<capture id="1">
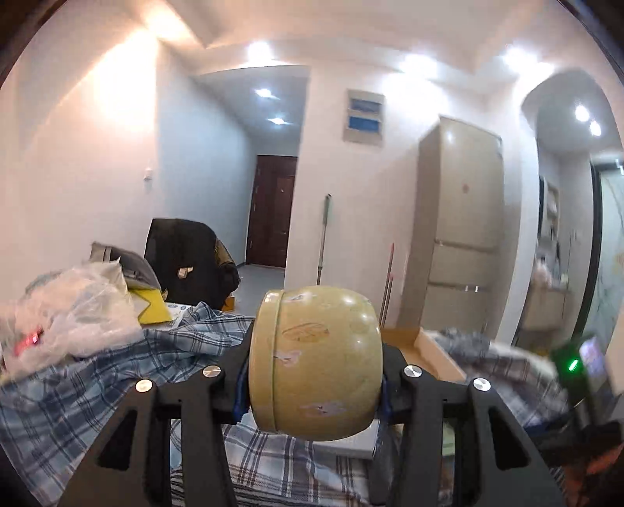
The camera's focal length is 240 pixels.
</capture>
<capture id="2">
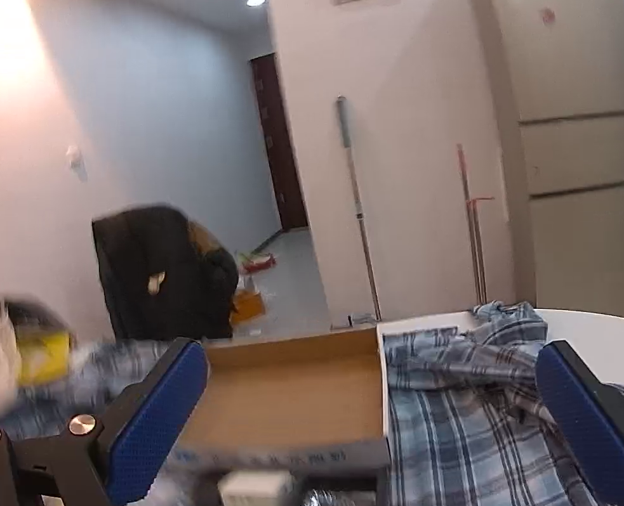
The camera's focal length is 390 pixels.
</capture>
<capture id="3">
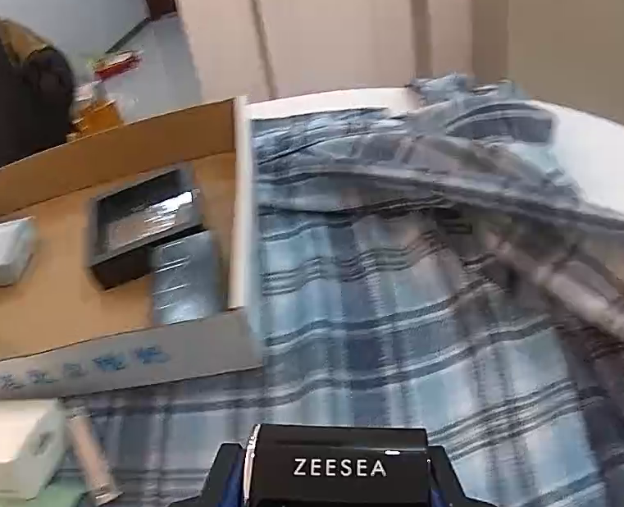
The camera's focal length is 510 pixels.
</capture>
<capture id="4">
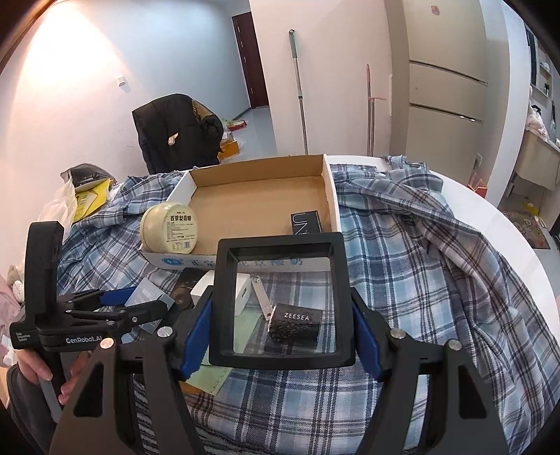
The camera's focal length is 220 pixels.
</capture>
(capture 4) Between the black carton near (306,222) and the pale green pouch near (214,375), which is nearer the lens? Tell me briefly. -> The pale green pouch is closer to the camera.
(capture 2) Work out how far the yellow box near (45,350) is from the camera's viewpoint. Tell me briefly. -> Roughly 0.59m.
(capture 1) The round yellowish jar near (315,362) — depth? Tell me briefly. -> The depth is 0.07m.
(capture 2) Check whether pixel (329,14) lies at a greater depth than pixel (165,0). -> No.
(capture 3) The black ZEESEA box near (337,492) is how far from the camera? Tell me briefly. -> Close to 0.09m.
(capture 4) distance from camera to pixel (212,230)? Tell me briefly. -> Approximately 0.29m.
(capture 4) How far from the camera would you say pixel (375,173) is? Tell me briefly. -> Looks like 0.31m.
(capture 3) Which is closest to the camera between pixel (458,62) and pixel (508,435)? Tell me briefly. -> Pixel (508,435) is closer.
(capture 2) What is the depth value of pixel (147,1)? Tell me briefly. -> It's about 2.49m away.
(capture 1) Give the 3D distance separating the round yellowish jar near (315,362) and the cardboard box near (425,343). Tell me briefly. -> My estimate is 0.44m.
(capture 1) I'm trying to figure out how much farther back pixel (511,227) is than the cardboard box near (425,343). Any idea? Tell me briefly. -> Close to 0.91m.
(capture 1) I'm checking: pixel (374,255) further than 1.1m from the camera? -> Yes.
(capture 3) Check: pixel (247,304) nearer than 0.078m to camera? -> No.
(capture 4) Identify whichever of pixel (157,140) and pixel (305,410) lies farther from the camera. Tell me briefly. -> Pixel (157,140) is further.
